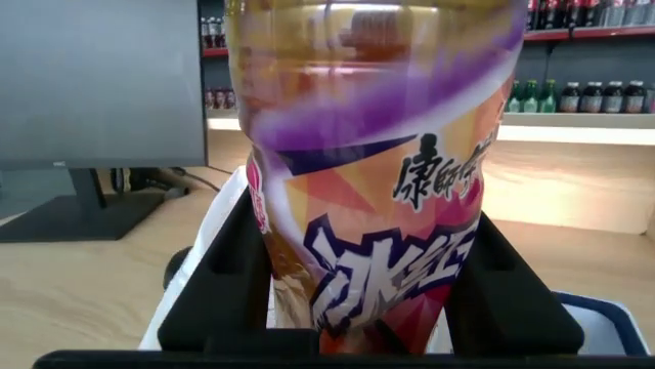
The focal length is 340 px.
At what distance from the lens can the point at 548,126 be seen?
406mm

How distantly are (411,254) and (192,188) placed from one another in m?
0.69

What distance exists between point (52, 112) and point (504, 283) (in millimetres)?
689

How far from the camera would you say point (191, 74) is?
518mm

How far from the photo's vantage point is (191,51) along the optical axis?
0.52 metres

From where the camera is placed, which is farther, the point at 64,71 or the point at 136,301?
the point at 64,71

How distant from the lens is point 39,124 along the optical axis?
546 millimetres

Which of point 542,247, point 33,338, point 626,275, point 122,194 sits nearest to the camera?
point 33,338

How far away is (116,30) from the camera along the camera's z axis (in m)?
0.51

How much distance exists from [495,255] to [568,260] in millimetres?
443

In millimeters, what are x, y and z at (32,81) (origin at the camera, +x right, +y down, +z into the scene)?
(-475, -165, 535)

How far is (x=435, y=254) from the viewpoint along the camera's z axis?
0.242 feet

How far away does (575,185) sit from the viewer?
1.581 ft

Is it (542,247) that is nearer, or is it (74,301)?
(74,301)

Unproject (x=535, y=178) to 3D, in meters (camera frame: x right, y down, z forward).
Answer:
(0.313, -0.007, 0.496)

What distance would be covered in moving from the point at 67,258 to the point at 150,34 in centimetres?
35.6

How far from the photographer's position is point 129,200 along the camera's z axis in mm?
630

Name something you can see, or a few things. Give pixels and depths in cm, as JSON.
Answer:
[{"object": "bottle", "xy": [369, 154], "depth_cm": 6.1}]
